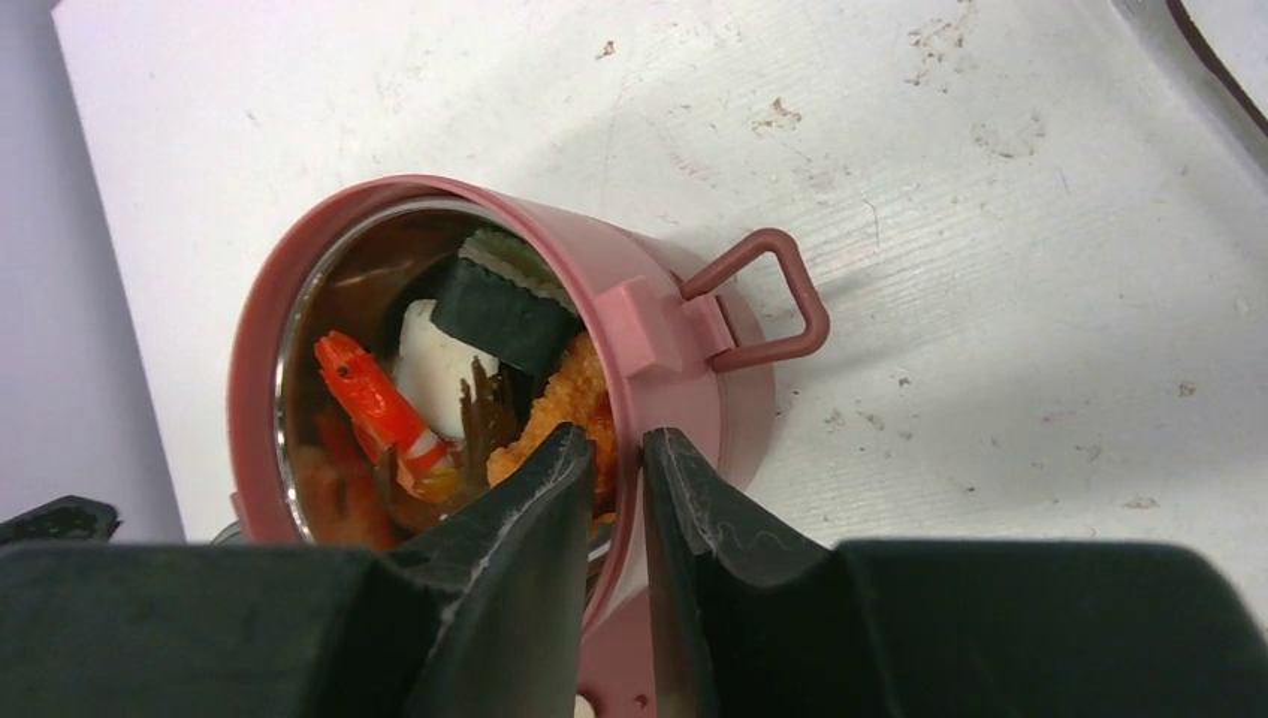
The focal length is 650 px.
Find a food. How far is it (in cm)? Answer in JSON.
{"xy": [362, 389], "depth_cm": 19.9}
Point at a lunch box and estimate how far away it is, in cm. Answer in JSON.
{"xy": [688, 397], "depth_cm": 17.7}
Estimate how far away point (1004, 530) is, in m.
0.26
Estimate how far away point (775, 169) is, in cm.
28.9
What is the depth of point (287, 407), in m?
0.22
